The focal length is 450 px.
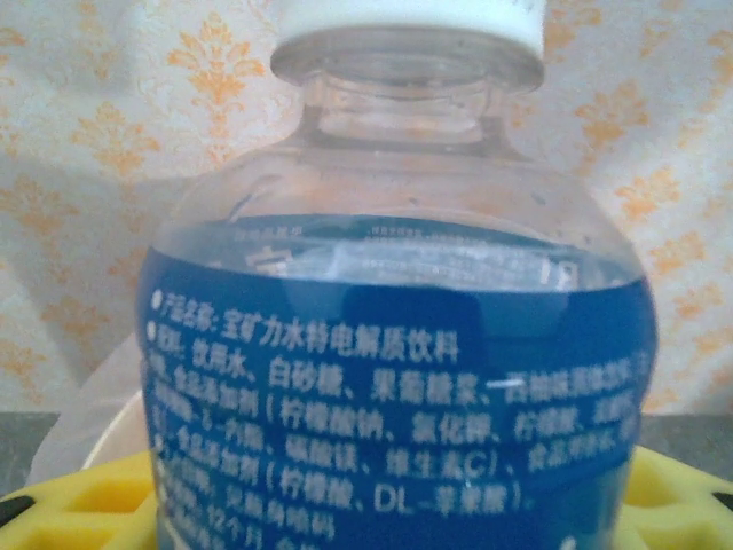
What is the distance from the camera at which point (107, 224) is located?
0.359m

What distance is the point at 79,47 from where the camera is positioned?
0.274 meters

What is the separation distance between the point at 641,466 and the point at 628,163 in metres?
0.363

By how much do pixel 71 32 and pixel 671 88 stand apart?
40.4 centimetres

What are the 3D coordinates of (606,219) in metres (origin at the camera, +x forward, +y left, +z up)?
(0.398, -0.218, 0.050)

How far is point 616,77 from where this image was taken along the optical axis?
0.316 metres

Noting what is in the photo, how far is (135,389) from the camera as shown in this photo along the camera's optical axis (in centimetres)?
23.2

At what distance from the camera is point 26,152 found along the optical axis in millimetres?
315

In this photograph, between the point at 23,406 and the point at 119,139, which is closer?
the point at 119,139

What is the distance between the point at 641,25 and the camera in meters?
0.294

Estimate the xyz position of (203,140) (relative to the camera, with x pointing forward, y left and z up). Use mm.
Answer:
(321, 113, 97)

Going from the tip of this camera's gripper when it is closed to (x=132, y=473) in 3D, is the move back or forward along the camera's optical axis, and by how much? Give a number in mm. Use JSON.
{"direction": "back", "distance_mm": 21}

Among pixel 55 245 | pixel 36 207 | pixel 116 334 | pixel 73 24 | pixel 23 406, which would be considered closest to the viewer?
pixel 73 24

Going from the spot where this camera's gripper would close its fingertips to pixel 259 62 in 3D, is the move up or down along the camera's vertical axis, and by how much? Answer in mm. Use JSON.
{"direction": "up", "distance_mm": 173}

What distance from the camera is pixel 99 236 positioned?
36.6 centimetres

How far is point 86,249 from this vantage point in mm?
373

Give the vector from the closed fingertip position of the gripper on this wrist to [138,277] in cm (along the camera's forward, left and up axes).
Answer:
(30.5, 20.0, 3.3)

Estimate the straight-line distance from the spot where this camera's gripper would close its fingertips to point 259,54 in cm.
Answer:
26.9

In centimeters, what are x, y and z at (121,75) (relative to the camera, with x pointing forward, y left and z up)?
(28.7, 15.4, 12.9)

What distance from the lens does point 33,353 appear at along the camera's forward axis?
0.450 m

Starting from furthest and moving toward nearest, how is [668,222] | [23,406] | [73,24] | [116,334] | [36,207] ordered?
[23,406]
[116,334]
[668,222]
[36,207]
[73,24]

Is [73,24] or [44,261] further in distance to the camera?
[44,261]

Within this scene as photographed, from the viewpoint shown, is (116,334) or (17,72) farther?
(116,334)

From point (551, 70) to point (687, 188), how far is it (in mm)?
182

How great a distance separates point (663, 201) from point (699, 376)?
1.099ft

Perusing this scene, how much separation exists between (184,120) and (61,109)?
79 mm

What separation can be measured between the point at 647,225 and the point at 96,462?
45.3 centimetres
